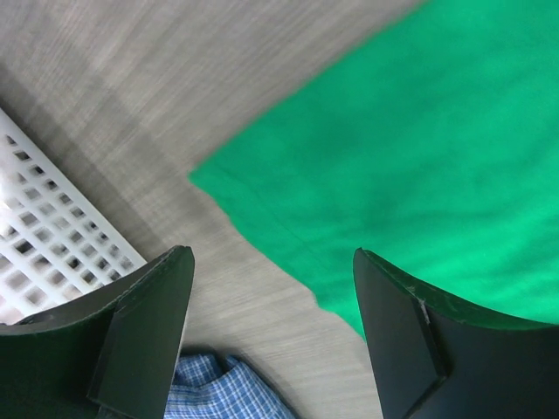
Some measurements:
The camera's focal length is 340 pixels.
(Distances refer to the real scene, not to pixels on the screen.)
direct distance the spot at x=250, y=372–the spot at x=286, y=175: 0.171 metres
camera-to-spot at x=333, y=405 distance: 0.272 metres
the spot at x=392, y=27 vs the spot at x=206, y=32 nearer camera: the spot at x=392, y=27
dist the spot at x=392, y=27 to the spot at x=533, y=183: 0.084 metres
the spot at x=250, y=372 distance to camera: 0.263 metres
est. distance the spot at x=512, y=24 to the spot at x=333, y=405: 0.271 metres
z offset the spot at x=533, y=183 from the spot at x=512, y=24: 0.022 metres
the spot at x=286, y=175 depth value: 0.170 metres
